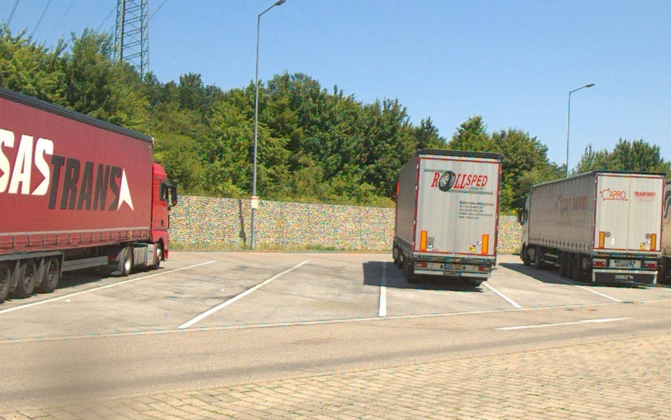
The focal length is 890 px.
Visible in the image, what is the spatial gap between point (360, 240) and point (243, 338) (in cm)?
4046

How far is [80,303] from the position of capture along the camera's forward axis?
1891 cm

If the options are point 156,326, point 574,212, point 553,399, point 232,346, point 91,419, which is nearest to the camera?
point 91,419

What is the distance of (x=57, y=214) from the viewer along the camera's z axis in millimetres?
20737

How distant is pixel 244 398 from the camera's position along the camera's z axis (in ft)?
25.4

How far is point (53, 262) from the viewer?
20.8 metres

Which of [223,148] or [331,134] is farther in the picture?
[331,134]

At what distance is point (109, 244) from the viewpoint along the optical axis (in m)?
25.3

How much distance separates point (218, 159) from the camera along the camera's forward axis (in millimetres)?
50875

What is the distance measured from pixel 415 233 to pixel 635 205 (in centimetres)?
999

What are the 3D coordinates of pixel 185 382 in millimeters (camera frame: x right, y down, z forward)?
(-1558, 1717, 9382)

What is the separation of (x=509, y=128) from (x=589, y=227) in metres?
42.2

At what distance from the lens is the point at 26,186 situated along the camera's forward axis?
1893 cm

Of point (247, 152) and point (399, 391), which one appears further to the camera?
point (247, 152)

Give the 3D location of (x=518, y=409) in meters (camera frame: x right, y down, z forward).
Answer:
(1.58, 1.65, 7.58)

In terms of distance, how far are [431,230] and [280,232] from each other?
24668mm

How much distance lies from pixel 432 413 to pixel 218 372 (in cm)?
345

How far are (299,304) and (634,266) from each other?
631 inches

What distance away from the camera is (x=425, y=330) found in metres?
15.5

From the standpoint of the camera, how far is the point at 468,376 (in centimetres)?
920

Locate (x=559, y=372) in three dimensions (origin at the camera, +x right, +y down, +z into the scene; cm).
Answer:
(247, 170, 964)

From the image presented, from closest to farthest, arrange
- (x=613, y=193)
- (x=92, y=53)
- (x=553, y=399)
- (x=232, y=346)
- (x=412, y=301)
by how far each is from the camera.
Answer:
(x=553, y=399) → (x=232, y=346) → (x=412, y=301) → (x=613, y=193) → (x=92, y=53)

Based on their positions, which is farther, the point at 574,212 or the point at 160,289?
the point at 574,212
